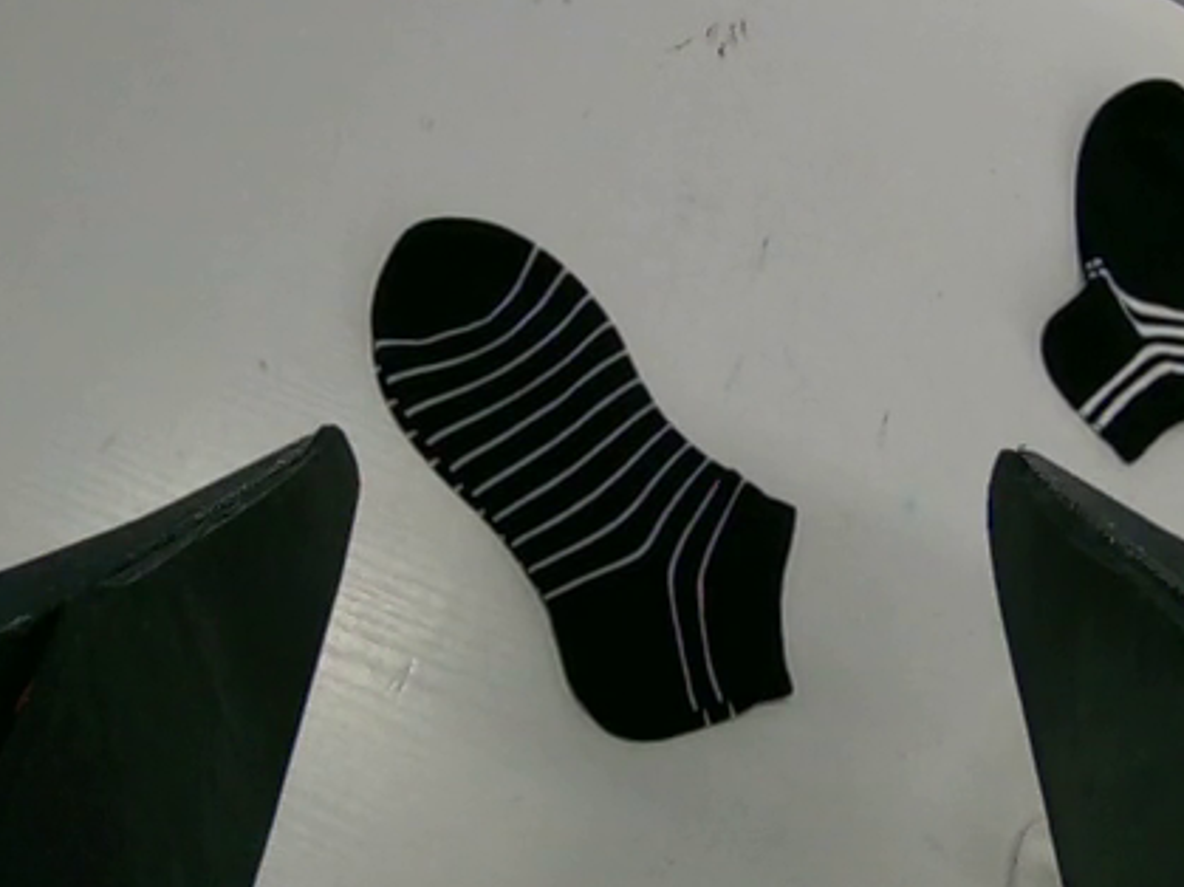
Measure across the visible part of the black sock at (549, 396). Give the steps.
Real size: about 20.6 cm
Endpoints: (434, 220), (752, 705)
Size in pixels = sqrt((752 - 434)^2 + (705 - 220)^2) = 580 px
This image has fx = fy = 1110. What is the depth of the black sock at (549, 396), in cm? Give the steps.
Depth = focal length * real size / size in pixels = 1110 * 20.6 / 580 = 39.4 cm
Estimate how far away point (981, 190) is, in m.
0.504
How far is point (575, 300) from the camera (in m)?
0.410
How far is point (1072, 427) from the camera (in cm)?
47.1
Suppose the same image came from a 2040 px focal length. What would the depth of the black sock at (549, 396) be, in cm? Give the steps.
Depth = focal length * real size / size in pixels = 2040 * 20.6 / 580 = 72.5 cm
